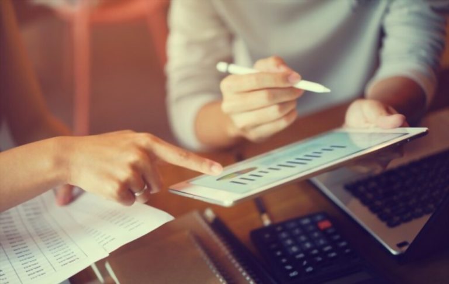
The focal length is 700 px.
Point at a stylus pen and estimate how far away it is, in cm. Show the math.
Position in the image: (249, 71)
Edges: (217, 65), (329, 90)
Apparent size = sqrt((329 - 217)**2 + (90 - 65)**2) = 115 px
Physical size ~ 14.8 cm
Depth = focal length * physical size / apparent size = 700 * 14.8 / 115 = 90.1 cm
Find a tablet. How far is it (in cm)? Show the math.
Position in the image: (292, 164)
Edges: (169, 190), (424, 127)
Apparent size = sqrt((424 - 169)**2 + (190 - 127)**2) = 263 px
Physical size ~ 28.2 cm
Depth = focal length * physical size / apparent size = 700 * 28.2 / 263 = 75.1 cm
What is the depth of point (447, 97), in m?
1.10
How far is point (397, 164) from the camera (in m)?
0.87
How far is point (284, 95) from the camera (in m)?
0.83
